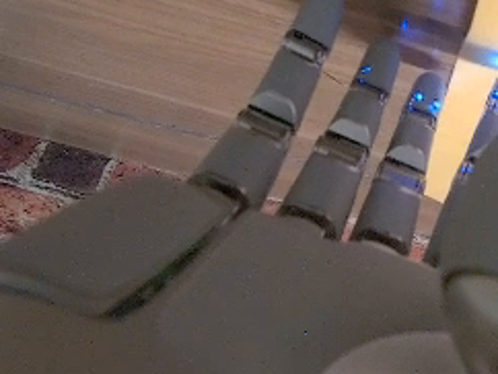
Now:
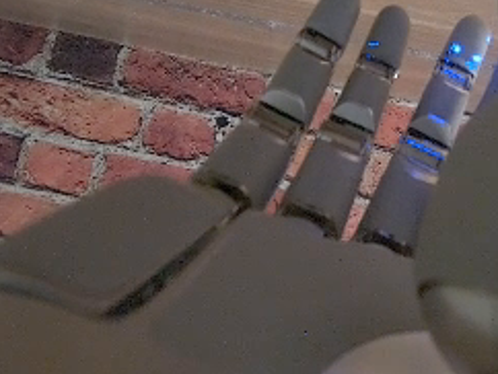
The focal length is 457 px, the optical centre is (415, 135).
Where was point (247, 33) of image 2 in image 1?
hidden
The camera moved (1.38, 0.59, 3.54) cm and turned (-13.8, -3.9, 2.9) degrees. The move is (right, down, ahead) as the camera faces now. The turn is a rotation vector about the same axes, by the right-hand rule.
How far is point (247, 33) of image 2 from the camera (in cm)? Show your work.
In image 1: hidden, so can't triangulate
Estimated depth ≈ 41.1 cm
